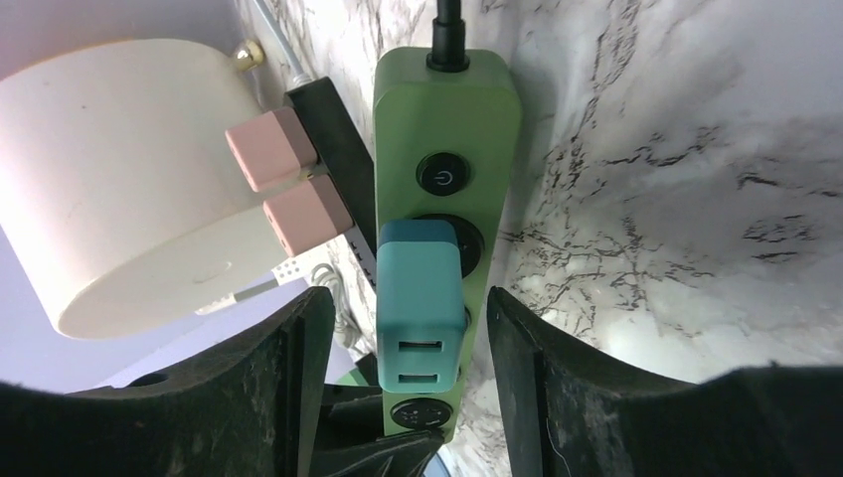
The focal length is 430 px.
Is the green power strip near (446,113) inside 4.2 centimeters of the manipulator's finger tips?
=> No.
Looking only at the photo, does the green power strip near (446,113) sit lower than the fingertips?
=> No.
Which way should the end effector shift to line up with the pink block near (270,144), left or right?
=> Left, as far as I can tell.
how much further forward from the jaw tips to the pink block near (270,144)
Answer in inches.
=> Approx. 5.5 inches.
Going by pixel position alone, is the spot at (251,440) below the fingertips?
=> Yes.
